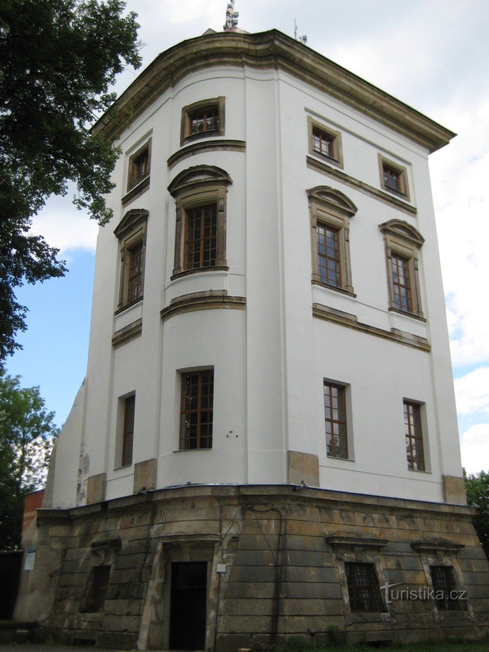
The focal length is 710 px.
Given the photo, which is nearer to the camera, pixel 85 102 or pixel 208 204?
pixel 85 102

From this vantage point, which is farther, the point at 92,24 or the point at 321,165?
the point at 321,165

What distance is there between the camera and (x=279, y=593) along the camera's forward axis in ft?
48.9

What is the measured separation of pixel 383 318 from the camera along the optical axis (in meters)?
20.9

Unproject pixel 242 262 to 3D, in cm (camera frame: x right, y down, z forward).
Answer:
(-5, -166, 1852)

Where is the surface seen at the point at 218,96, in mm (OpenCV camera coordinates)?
(-753, -6693, 20557)

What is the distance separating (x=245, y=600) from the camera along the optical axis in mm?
14787

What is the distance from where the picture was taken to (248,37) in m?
20.6

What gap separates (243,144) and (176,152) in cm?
205

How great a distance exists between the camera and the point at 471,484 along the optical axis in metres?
34.9

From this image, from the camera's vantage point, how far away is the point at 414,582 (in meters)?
17.9

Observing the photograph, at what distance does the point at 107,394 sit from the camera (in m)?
21.2

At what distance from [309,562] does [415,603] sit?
3.77 m

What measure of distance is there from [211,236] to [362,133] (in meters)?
7.25

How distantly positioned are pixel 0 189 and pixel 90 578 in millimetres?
10280

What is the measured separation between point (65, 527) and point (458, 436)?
12.2 meters

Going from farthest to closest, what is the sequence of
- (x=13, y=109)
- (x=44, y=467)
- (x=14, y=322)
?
(x=44, y=467), (x=14, y=322), (x=13, y=109)

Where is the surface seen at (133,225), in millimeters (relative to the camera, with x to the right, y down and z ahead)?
(-3456, -3155, 22065)

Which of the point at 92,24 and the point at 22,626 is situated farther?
the point at 22,626

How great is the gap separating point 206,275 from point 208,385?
2.89 metres

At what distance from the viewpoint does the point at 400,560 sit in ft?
58.7

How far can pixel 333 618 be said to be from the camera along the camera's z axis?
50.3 ft

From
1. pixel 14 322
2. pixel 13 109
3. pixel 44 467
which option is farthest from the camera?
pixel 44 467
